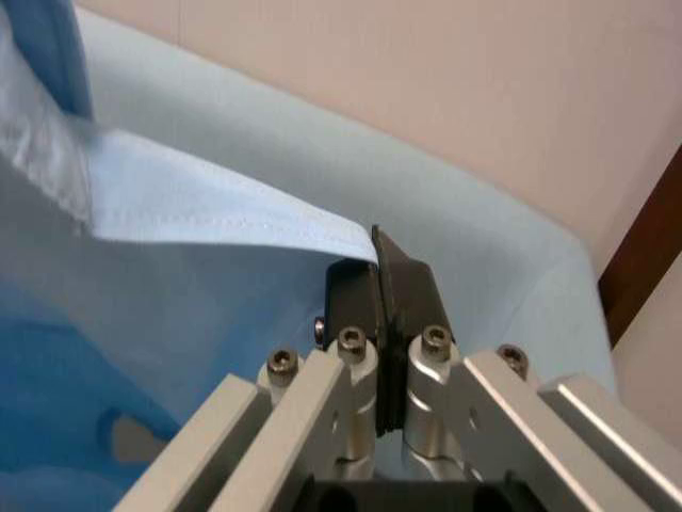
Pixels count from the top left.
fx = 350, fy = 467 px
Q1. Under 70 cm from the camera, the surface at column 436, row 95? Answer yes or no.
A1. Yes

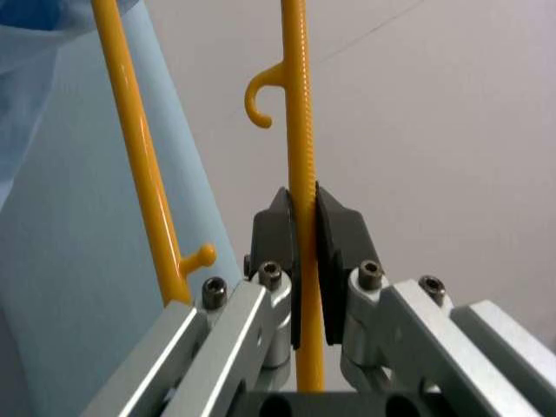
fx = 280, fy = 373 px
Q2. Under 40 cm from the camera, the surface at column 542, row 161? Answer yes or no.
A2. No

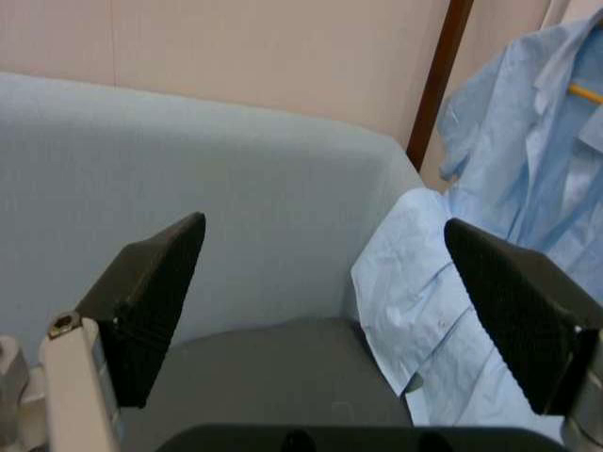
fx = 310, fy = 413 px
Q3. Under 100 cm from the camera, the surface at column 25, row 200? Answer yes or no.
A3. Yes

